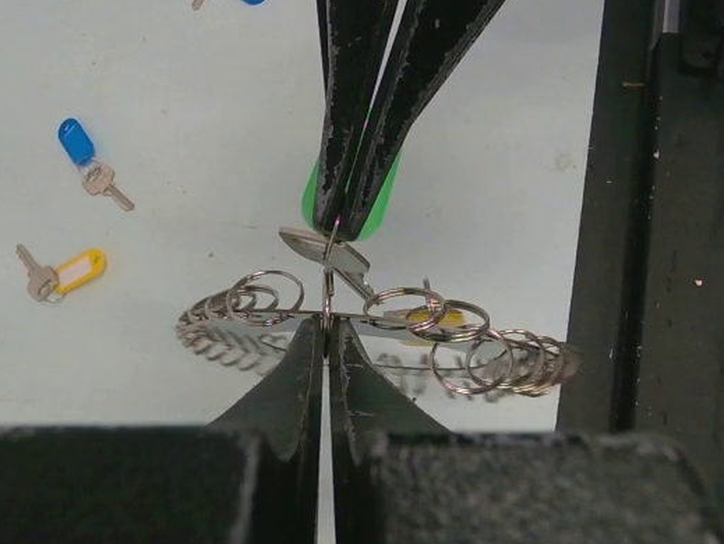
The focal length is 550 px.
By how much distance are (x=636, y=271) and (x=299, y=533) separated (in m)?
0.353

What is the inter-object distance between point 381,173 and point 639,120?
34.7 centimetres

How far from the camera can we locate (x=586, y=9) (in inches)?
16.49

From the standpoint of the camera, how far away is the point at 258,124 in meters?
0.418

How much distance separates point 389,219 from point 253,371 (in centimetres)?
14.1

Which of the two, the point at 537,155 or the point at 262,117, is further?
the point at 262,117

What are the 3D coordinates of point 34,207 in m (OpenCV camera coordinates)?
(-0.263, -0.052, 0.420)

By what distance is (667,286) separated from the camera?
0.351 meters

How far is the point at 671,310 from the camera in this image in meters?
0.346

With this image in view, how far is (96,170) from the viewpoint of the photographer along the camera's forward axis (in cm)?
42.2

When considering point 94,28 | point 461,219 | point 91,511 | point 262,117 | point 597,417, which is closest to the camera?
point 91,511

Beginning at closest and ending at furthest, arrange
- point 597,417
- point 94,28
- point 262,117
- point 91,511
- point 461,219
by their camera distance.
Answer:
point 91,511
point 597,417
point 461,219
point 262,117
point 94,28

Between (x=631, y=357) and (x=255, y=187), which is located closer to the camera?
(x=631, y=357)

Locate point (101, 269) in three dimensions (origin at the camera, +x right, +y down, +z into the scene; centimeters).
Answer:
(-19.5, -0.2, 39.7)

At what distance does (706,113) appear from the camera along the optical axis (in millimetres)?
379

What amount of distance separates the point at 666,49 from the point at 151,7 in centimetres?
41.5

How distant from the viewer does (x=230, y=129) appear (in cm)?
42.0

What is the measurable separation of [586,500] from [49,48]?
56.4 centimetres

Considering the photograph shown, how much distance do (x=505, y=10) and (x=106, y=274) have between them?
366 mm

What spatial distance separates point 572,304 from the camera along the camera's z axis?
361mm

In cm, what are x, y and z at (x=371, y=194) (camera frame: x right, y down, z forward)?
(0.2, -1.8, 12.4)

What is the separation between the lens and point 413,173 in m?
0.393

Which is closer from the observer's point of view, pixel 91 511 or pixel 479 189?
pixel 91 511
